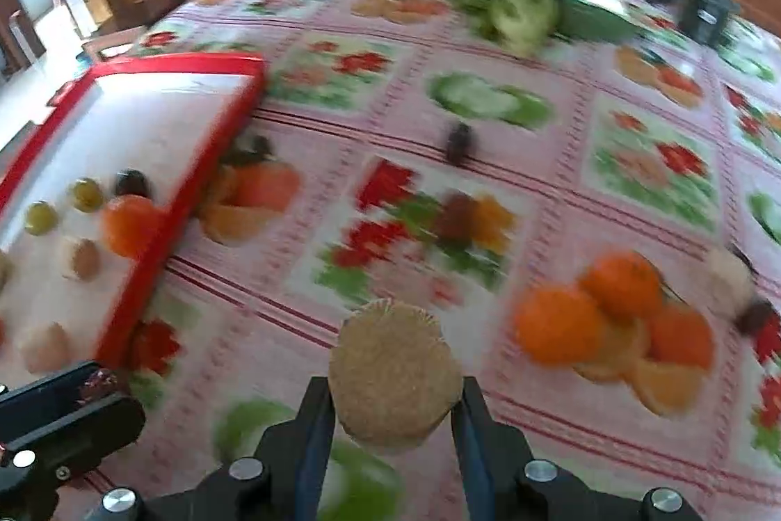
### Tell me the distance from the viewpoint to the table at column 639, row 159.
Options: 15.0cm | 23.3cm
23.3cm

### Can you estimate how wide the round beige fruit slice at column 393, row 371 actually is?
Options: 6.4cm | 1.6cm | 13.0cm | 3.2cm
3.2cm

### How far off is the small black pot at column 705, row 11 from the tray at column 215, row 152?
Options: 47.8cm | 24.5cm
47.8cm

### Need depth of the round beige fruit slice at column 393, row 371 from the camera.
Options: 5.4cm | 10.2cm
10.2cm

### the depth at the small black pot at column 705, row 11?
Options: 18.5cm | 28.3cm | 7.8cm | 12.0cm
28.3cm

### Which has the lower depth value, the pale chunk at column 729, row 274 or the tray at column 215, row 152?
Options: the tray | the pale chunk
the pale chunk

